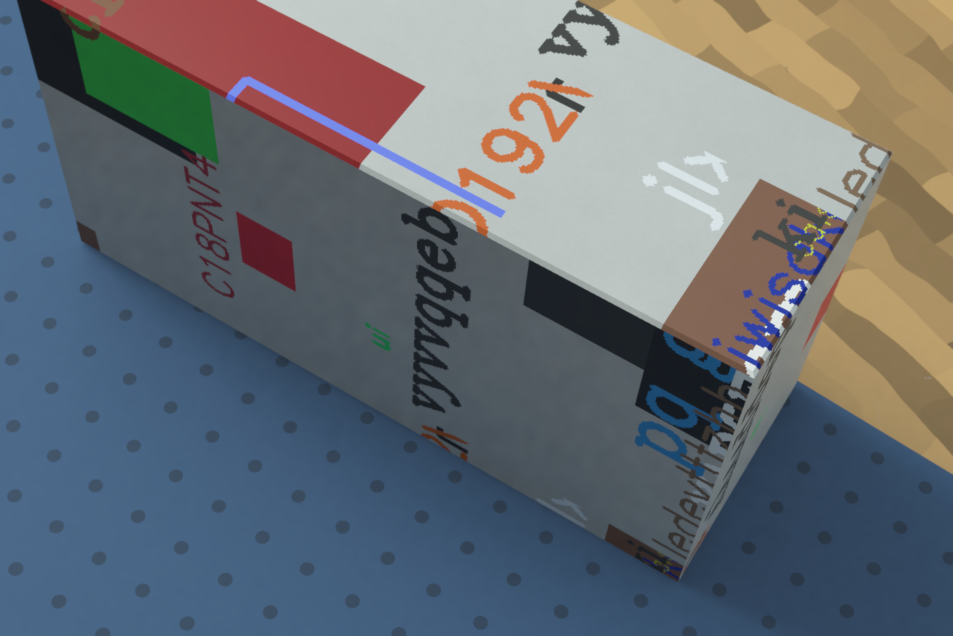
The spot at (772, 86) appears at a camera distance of 456mm.
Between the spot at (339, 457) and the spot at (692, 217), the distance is 116mm.
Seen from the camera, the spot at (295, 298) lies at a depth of 374mm.
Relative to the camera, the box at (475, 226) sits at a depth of 311mm.
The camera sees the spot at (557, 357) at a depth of 329mm.
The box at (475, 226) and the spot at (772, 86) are 172mm apart.
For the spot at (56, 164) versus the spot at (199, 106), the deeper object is the spot at (56, 164).
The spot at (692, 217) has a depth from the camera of 315mm.
